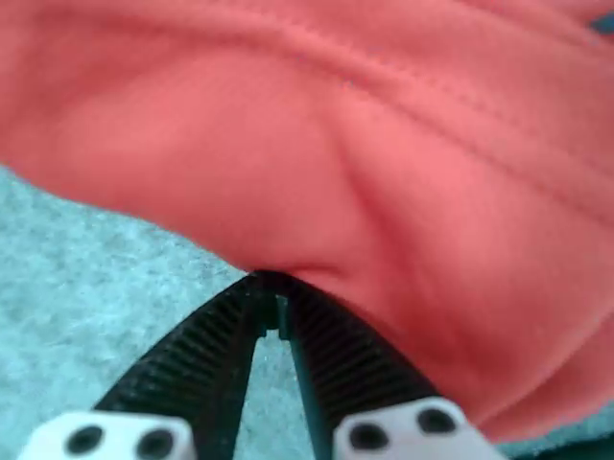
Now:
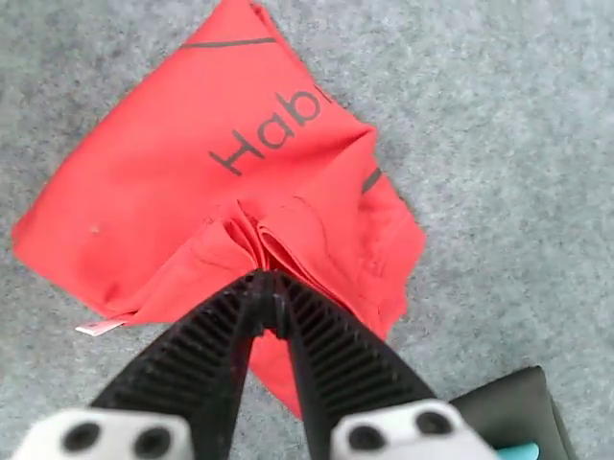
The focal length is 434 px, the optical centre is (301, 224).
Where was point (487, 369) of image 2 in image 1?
out of view
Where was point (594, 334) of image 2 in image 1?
out of view
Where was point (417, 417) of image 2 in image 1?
on the gripper
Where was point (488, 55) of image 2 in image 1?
out of view
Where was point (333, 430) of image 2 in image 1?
on the gripper
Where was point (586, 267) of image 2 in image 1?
out of view
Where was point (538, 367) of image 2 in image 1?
out of view
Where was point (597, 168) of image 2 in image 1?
out of view
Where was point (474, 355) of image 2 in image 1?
out of view
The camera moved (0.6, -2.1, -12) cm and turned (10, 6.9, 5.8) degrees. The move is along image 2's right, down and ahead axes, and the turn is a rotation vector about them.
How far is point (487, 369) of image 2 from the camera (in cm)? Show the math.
In image 1: out of view, so can't triangulate
Depth ≈ 26.0 cm
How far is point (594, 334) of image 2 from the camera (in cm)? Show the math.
In image 1: out of view, so can't triangulate
Depth ≈ 25.9 cm
